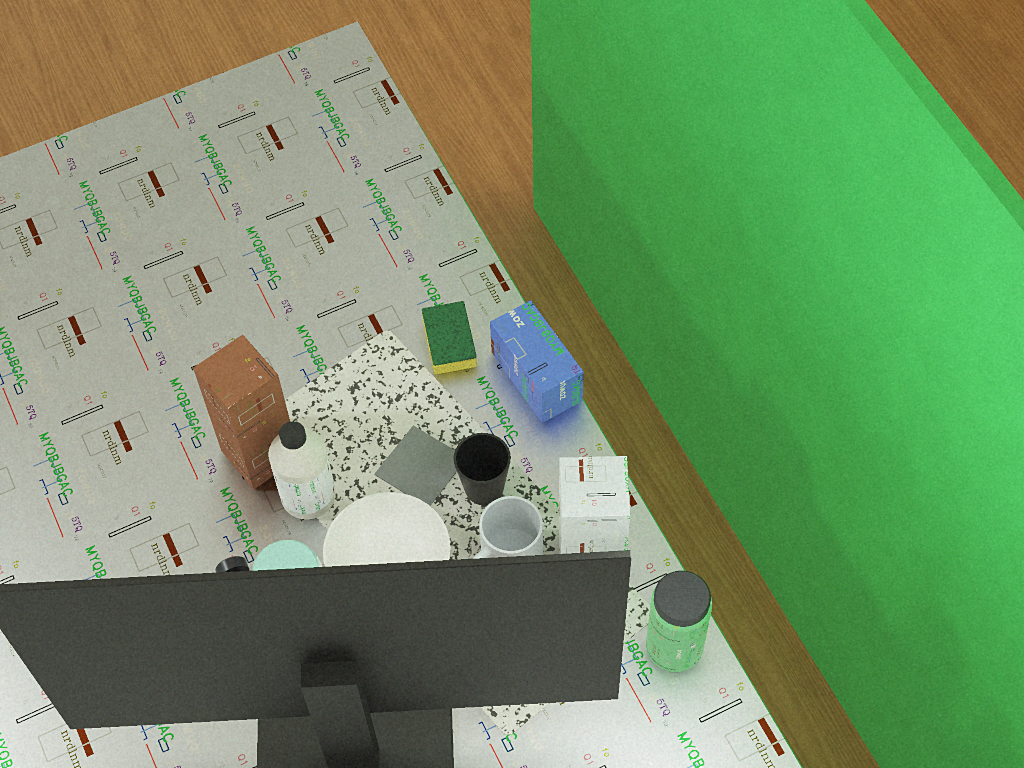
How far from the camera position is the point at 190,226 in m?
2.363

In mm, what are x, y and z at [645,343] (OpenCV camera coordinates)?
(216, -65, 2863)

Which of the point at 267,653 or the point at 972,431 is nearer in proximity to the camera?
the point at 267,653

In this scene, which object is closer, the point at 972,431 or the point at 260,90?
the point at 972,431

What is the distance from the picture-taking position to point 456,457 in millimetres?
2092

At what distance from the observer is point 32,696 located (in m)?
2.035

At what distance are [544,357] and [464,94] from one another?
124.1cm

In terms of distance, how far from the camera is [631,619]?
2.067m

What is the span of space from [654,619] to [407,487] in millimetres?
379

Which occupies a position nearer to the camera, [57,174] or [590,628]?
[590,628]

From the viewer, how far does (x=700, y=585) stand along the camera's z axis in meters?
1.930

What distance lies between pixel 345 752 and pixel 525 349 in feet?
1.791

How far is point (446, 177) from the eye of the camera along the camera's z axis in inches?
94.34

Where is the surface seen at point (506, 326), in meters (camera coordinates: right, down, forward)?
(-0.007, -0.071, 2.187)

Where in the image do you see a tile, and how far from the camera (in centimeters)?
(419,466), 217.0 centimeters

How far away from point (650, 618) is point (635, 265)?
2.956ft

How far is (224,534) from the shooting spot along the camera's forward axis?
2.134m

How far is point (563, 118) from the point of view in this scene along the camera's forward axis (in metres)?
2.783
